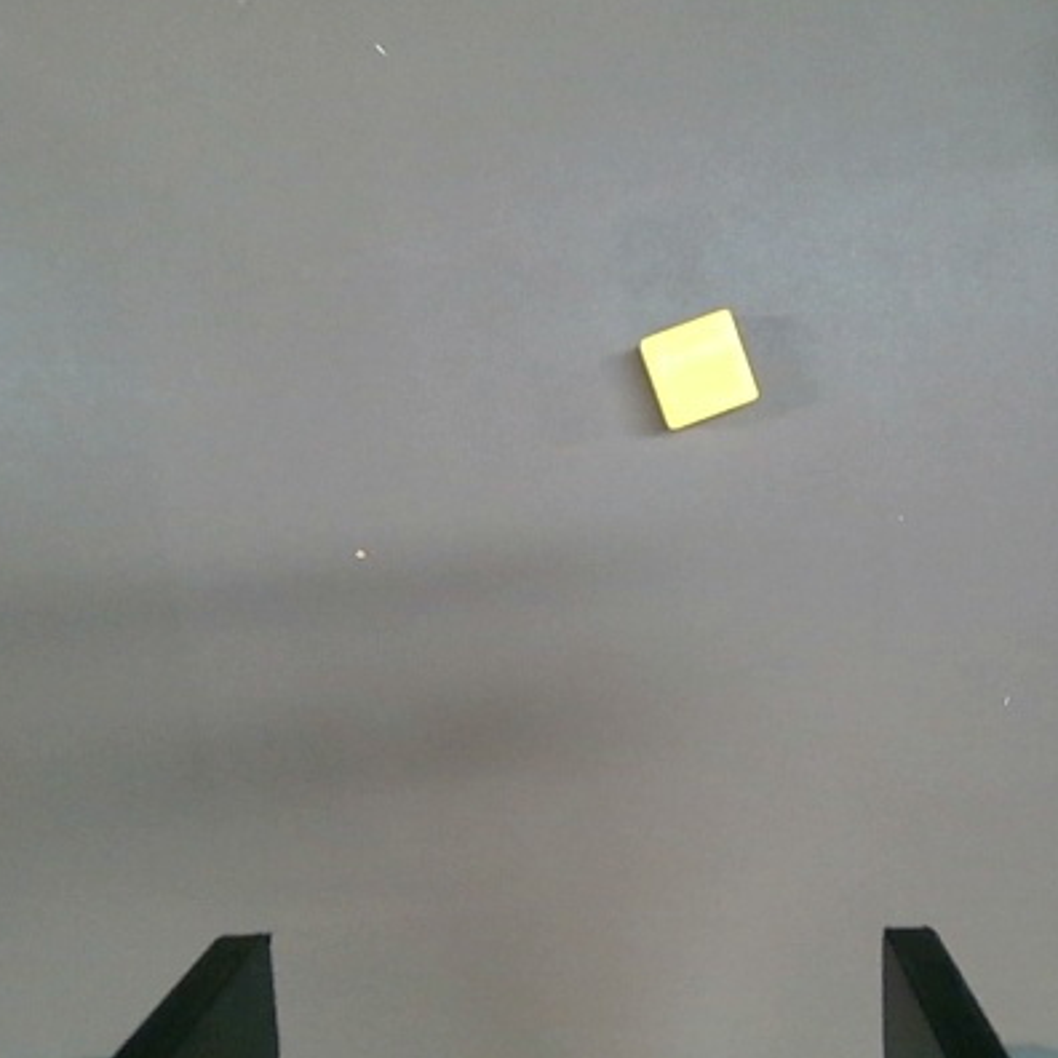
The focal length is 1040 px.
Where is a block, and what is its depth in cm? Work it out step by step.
Pixel: (698, 362)
Endpoints: (652, 386), (743, 354)
Size in the image = sqrt((743 - 652)^2 + (386 - 354)^2) = 96 px
Real size ≈ 5.0 cm
Depth = focal length * real size / size in the image = 1040 * 5.0 / 96 = 54.2 cm
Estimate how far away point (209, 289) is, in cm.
56.5
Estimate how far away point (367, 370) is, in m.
0.57
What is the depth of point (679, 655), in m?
0.61
